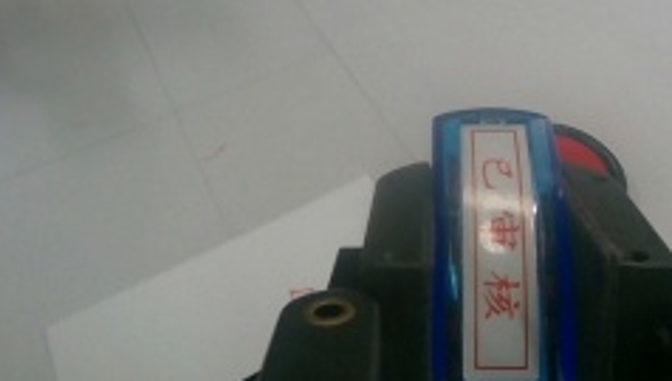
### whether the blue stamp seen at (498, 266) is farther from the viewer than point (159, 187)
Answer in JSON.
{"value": false}

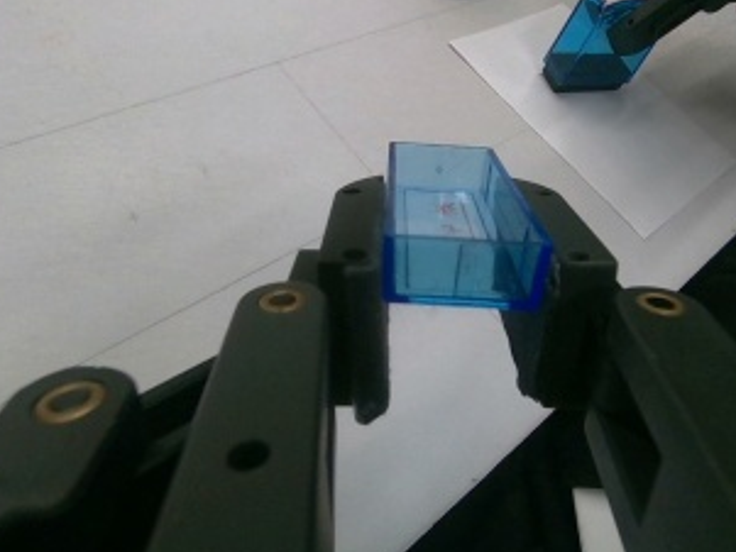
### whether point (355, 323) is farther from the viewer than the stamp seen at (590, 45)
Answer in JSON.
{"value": false}

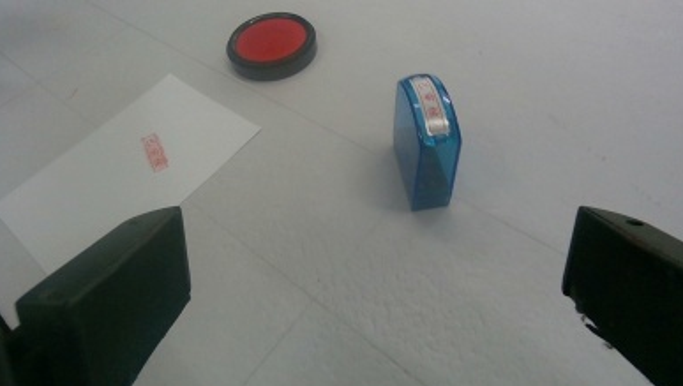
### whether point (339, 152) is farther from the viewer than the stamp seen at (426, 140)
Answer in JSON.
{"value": true}

